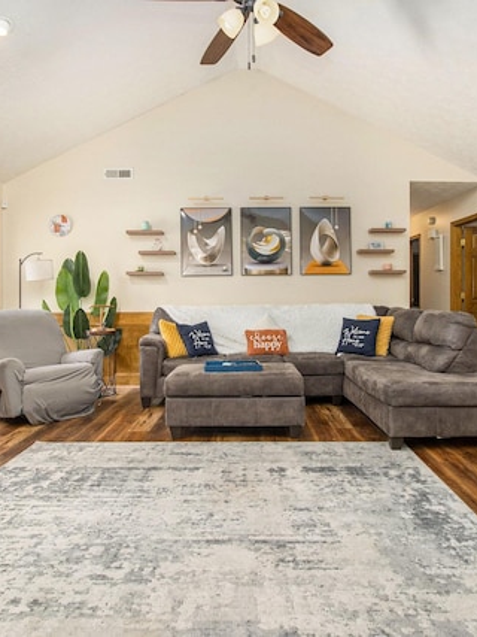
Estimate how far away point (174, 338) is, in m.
4.438
